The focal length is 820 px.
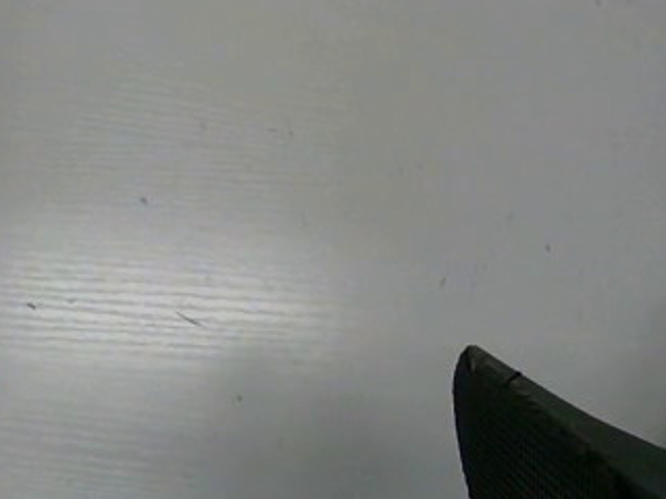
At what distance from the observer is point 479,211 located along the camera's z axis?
38.2cm

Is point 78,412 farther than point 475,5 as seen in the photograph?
No

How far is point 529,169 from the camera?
0.39 m

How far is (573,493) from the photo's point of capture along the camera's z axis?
0.10 metres

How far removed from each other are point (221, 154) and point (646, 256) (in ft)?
0.65

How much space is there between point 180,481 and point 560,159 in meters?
0.23

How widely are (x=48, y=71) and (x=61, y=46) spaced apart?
0.044 ft

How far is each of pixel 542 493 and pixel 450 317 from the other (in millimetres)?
268

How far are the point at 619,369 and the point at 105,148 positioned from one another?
9.92 inches

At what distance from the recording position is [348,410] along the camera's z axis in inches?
14.29

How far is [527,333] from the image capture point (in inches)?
14.81

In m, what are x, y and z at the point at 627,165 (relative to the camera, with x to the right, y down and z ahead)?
(0.134, -0.038, 0.392)

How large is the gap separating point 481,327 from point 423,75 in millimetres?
119

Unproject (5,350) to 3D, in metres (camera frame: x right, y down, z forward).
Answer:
(-0.146, 0.045, 0.349)

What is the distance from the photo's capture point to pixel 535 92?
393 millimetres

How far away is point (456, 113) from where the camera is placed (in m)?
0.39

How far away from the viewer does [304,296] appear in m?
0.37

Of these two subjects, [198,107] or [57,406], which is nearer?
[57,406]

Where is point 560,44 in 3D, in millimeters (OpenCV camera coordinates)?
(105, -96, 397)

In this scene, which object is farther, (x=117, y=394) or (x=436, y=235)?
(x=436, y=235)

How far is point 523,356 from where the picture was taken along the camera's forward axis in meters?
0.38
